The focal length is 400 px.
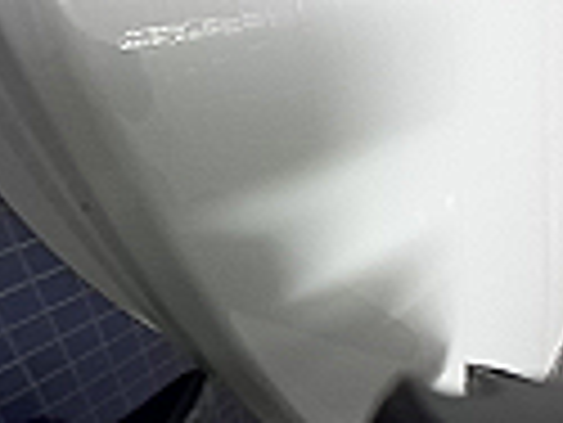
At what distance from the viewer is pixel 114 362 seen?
2.133 feet

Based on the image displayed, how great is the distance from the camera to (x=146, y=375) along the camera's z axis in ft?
2.309

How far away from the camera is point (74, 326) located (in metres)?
0.585

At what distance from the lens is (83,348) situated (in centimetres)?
60.4

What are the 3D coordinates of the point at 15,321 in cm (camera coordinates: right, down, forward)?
(-35.7, 14.8, 52.5)

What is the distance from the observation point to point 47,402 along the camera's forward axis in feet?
1.915

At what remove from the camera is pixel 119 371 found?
2.167 feet

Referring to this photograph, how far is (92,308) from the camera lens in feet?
1.958

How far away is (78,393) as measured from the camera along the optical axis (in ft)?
2.023

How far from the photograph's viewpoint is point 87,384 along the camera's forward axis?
0.625 metres
